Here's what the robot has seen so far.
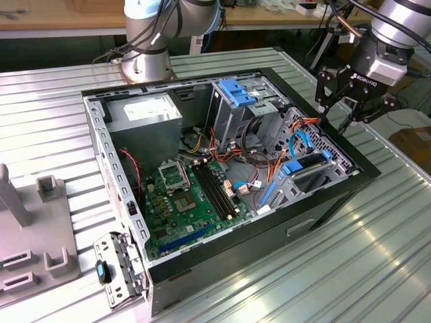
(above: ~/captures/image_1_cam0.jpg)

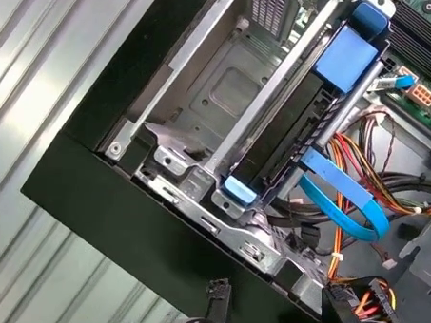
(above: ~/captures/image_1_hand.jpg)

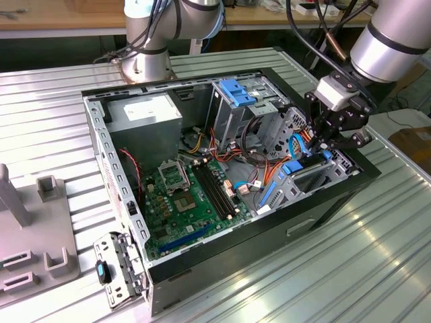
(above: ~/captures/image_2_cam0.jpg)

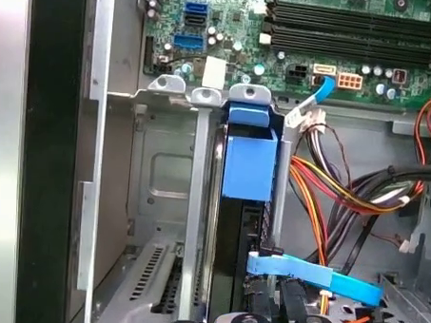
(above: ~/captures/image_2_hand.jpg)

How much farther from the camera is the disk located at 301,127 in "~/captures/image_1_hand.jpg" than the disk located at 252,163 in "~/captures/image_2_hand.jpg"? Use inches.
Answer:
1 inch
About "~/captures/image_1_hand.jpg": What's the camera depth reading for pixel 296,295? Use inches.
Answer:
~7 inches
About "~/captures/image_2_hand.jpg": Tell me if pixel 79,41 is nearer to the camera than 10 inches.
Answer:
Yep
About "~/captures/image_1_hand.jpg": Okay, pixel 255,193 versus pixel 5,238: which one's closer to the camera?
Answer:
Pixel 255,193
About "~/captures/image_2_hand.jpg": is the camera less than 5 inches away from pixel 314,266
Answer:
Nope
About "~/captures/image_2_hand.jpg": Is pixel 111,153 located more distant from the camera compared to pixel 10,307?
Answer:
Nope
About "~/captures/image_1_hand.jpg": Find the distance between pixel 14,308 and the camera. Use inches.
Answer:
~15 inches
